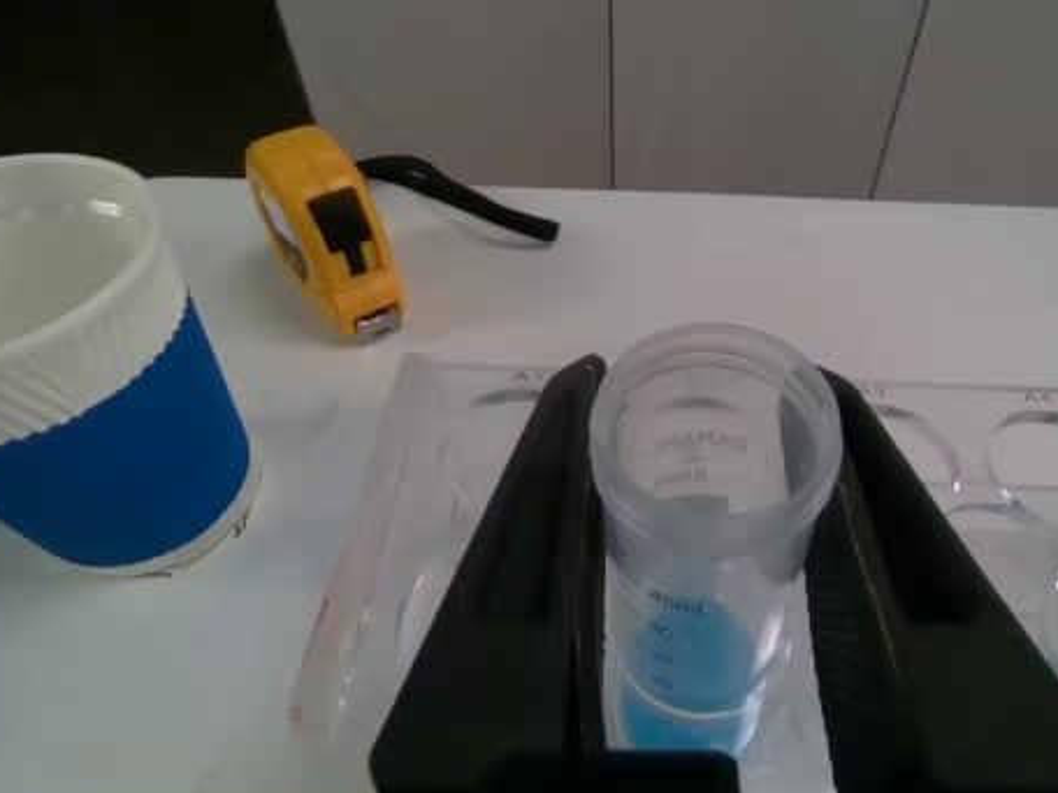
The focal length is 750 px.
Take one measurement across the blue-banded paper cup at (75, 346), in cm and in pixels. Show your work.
Real size ≈ 10.4 cm
Opposite edges: (75, 156), (75, 564)
Size in pixels = 564 − 156 = 408 px
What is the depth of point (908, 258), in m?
0.291
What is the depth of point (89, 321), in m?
0.150
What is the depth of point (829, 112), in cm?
102.4
